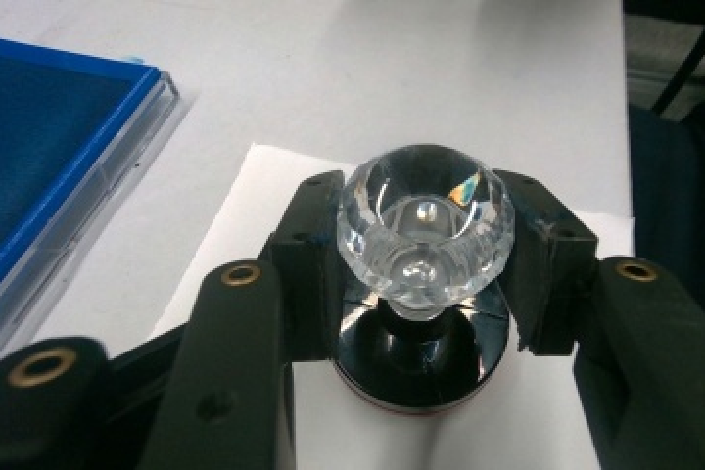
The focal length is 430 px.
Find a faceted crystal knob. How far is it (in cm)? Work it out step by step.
Position in the image: (425, 210)
Endpoints: (352, 268), (501, 181)
Span in the image = √((501 - 352)² + (268 - 181)²) = 173 px
Actual span ≈ 3.5 cm
Depth = focal length · actual span / span in the image = 430 · 3.5 / 173 = 8.7 cm
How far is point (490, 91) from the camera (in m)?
0.19
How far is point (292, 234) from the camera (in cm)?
8.0
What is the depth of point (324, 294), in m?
0.08
